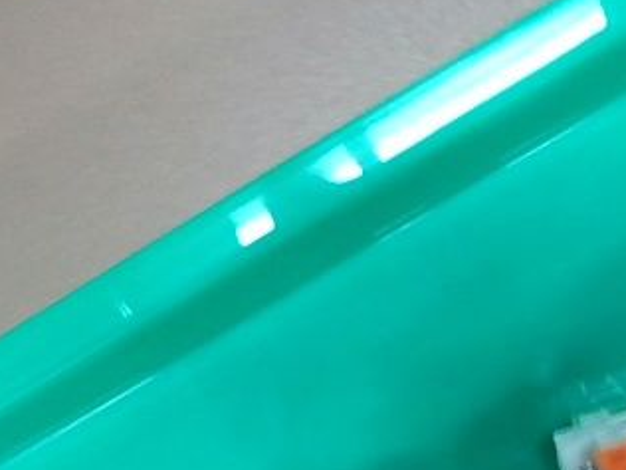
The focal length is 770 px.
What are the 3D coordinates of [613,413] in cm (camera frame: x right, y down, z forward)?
(7.2, 4.2, 17.3)

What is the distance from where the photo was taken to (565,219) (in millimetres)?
185

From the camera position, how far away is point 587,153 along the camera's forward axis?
0.603 feet

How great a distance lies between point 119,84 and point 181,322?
0.200 feet

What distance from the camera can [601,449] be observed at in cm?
16.1

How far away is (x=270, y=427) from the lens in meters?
0.197

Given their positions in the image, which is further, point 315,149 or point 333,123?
point 333,123

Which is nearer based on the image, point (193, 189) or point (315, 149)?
point (315, 149)

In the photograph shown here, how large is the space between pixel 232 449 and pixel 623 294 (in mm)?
107

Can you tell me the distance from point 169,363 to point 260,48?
0.081 m

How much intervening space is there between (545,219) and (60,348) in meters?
0.116

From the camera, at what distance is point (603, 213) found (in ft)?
0.603

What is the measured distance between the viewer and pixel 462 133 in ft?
0.539

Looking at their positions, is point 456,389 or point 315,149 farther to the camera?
point 456,389

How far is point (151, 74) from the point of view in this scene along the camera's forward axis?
200mm

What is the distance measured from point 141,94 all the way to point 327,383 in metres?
0.084

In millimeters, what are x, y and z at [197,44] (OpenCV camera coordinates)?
(-27, -45, 198)

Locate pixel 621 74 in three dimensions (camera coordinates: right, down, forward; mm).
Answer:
(72, -38, 177)

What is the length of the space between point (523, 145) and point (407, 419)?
0.074 m

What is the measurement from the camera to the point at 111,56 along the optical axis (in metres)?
0.201

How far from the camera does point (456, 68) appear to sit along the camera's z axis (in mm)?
159
